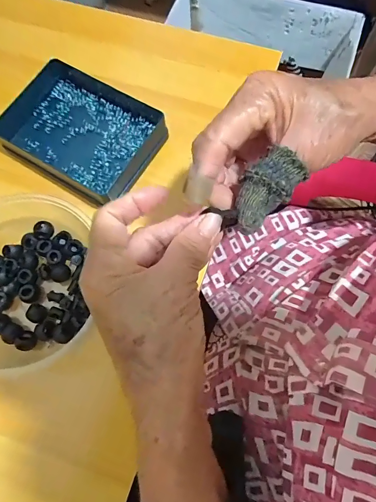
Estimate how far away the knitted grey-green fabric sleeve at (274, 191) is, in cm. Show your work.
Endpoints: (237, 224), (305, 165)
True size ≈ 5.7 cm
Size in pixels = √((305 − 237)² + (224 − 165)²) = 90 px
Focal length ≈ 340 px
Depth = focal length × true size ÷ size in pixels = 340 × 5.7 ÷ 90 = 21.5 cm
